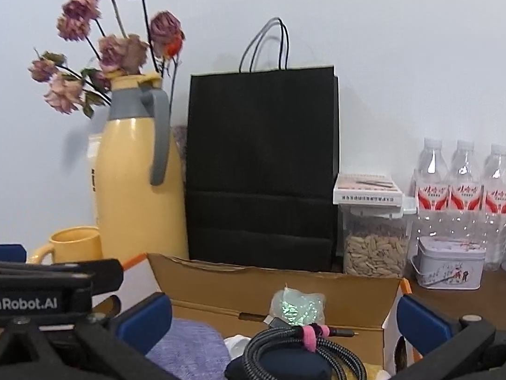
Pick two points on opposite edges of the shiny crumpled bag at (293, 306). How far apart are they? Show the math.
Actual span ≈ 5.7 cm
Endpoints: (270, 304), (324, 309)
Span in the image = sqrt((324 - 270)^2 + (309 - 304)^2) = 54 px
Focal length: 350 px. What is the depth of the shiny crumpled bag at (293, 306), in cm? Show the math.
Distance = focal length * actual span / span in the image = 350 * 5.7 / 54 = 36.9 cm
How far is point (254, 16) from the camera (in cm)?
59.6
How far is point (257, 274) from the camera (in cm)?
40.3
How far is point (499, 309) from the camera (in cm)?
41.5
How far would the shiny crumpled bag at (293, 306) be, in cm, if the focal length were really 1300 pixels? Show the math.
Distance = focal length * actual span / span in the image = 1300 * 5.7 / 54 = 137.2 cm
